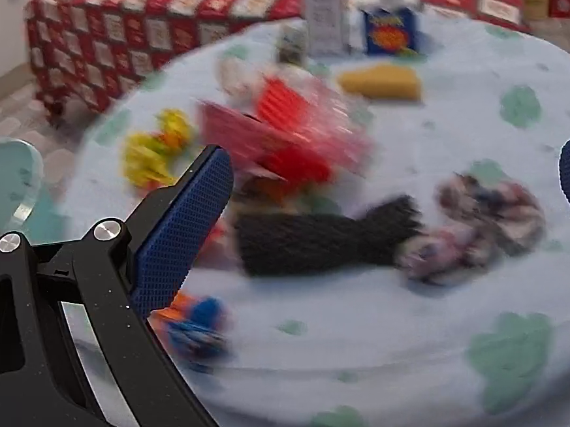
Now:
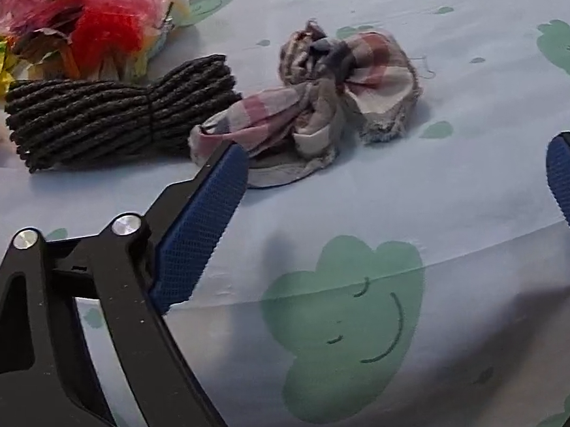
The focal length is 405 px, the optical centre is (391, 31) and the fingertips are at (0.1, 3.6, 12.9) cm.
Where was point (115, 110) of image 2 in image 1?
[342, 240]
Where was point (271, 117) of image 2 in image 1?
[460, 245]
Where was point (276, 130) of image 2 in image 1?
[459, 251]
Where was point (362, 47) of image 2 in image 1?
[510, 195]
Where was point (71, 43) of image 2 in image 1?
[286, 183]
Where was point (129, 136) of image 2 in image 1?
[347, 254]
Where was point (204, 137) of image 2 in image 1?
[421, 261]
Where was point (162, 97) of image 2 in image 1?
[375, 229]
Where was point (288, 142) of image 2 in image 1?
[463, 257]
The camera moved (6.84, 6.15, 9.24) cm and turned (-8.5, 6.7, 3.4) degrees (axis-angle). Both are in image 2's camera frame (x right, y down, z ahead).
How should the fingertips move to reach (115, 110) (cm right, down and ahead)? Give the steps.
Same point in image 1: (342, 240)
Lens distortion: too large to triangulate
Depth by eye ≈ 14.5 cm
Right of the camera ≈ -12.2 cm
Down from the camera ≈ 3.5 cm
Offset = (right, down, depth) - fingertips = (-12.2, 3.5, 14.5) - (0.1, 3.6, 12.9) = (-12.3, -0.1, 1.6) cm
Between the fingers? no
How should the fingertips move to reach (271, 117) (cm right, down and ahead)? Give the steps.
Same point in image 1: (460, 245)
Lens distortion: too large to triangulate
Depth by eye ≈ 14.8 cm
Right of the camera ≈ -4.6 cm
Down from the camera ≈ 3.3 cm
Offset = (right, down, depth) - fingertips = (-4.6, 3.3, 14.8) - (0.1, 3.6, 12.9) = (-4.7, -0.3, 1.9) cm
Between the fingers? no
